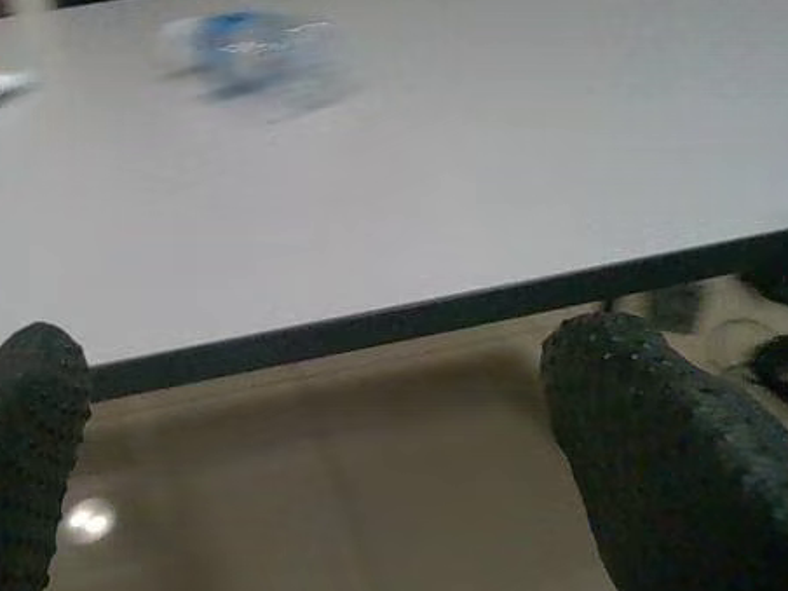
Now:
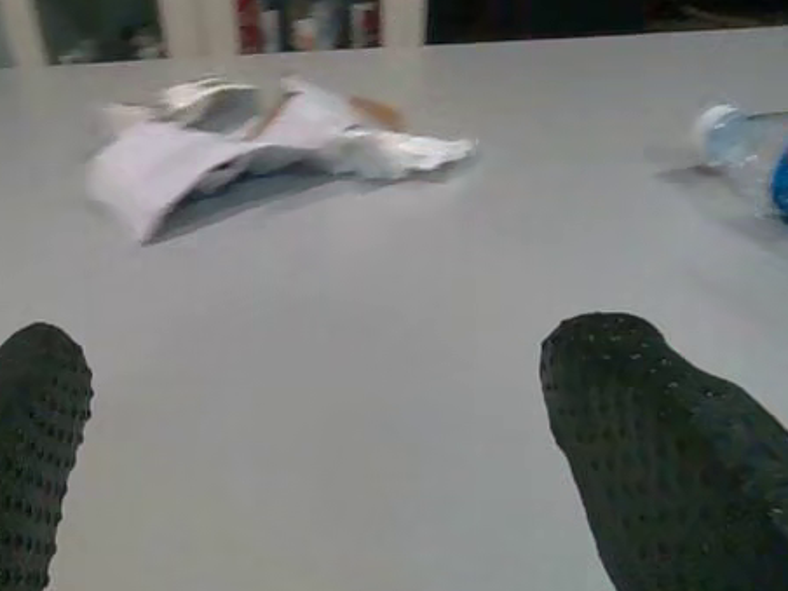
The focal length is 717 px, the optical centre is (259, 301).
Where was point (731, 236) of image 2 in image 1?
[192, 103]
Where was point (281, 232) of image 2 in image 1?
out of view
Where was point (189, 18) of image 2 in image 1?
out of view
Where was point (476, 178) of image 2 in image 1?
[32, 100]
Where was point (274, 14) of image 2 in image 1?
out of view
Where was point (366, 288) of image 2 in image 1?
out of view
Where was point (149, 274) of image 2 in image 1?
out of view
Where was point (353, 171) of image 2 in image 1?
out of view
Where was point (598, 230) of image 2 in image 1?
[107, 116]
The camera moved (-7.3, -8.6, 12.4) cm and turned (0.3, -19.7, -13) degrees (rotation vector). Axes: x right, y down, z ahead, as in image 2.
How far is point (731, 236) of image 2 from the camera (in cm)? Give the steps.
Match in image 1: (192, 103)
Lens distortion: small
Without the rotation = (192, 103) rotated by (-0.3, 19.7, 13) degrees = (489, 118)
Shift in x = 489 - 731 = -242 px
Pixels from centre = 489 - 259 = 230 px
Depth = (focal length · move right - pixels from centre · move ahead) / shift = (717 · (-7.3) - 230 · 12.4) / (-242) = (-5234.1 - 2852) / (-242) = -8086.1 / (-242) = 33.4 cm
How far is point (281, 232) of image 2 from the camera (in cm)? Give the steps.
Match in image 1: out of view, so can't triangulate
Depth by eye ≈ 38.2 cm
